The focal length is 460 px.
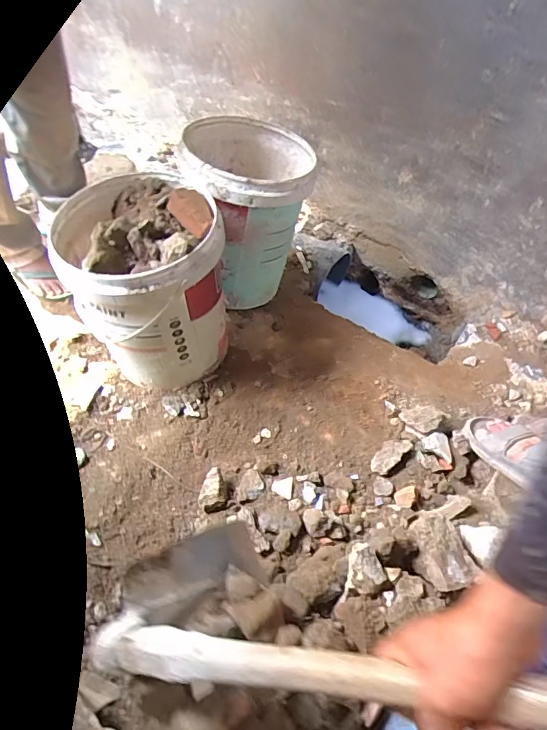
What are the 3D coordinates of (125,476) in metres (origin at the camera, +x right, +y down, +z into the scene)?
(-0.300, 0.227, 0.934)

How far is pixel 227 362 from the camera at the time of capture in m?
1.053

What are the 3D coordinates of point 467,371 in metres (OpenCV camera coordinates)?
(0.470, 0.017, 1.113)

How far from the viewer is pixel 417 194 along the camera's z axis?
1.162 meters

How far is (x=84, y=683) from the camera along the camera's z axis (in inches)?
28.06

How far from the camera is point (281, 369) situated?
1.075m

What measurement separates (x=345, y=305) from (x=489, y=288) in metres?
0.411

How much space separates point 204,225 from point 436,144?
1.995ft

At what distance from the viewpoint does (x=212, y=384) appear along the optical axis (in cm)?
102.8

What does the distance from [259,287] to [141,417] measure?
0.431 m

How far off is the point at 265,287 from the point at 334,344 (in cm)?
22.6

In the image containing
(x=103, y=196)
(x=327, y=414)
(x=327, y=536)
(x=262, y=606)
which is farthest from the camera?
(x=327, y=414)

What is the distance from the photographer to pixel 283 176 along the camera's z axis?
1133mm

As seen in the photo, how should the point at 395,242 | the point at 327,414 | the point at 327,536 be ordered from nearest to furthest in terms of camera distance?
the point at 327,536
the point at 327,414
the point at 395,242

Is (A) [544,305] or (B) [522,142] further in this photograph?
(A) [544,305]

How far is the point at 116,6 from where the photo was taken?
4.189ft

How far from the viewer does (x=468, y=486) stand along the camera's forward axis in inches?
36.86

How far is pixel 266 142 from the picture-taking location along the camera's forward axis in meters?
1.073

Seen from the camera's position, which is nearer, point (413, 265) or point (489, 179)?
point (489, 179)

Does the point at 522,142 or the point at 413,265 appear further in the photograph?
the point at 413,265

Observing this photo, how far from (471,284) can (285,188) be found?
1.993 feet

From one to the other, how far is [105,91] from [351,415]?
4.760ft

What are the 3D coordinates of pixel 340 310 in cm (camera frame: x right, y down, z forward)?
(21.0, -17.2, 144.9)
